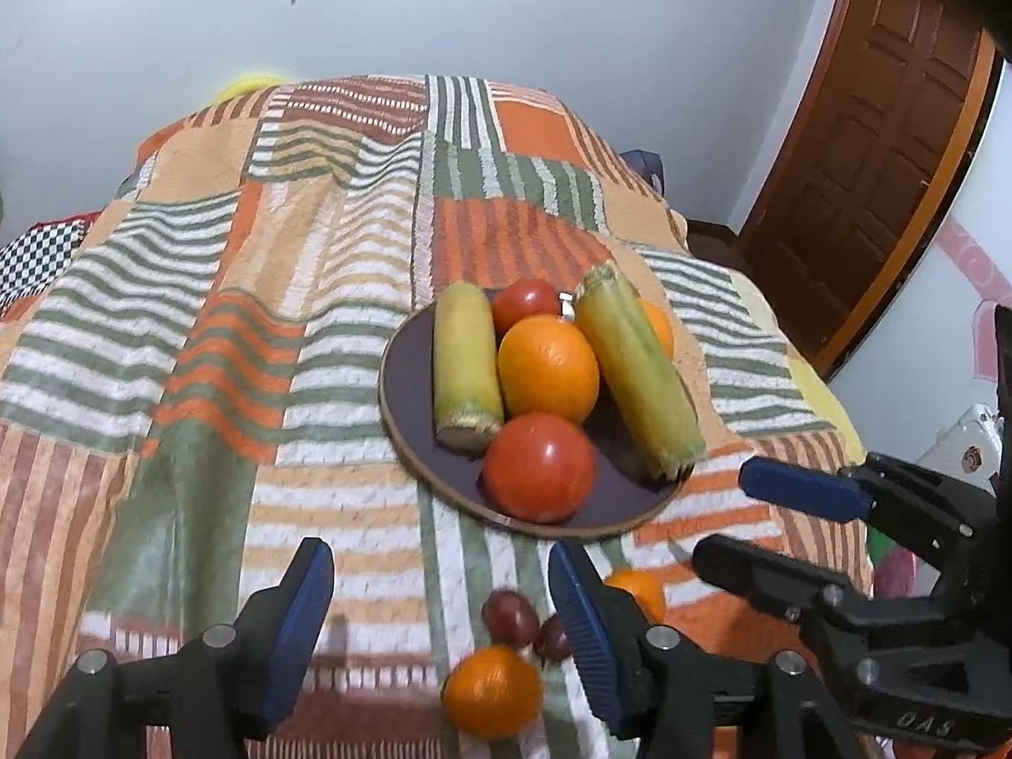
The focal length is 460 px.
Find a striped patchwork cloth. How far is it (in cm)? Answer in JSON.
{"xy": [149, 431], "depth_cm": 22.5}
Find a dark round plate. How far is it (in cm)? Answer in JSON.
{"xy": [622, 499], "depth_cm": 22.1}
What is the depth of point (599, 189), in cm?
47.2
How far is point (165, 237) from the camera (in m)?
0.329
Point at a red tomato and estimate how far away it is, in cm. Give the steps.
Location: (539, 465)
Endpoints: (515, 517), (564, 419)
Apparent size = sqrt((564 - 515)**2 + (517 - 419)**2) = 110 px
Real size ~ 4.8 cm
Distance = focal length * real size / apparent size = 460 * 4.8 / 110 = 20.1 cm
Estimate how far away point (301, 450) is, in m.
0.238
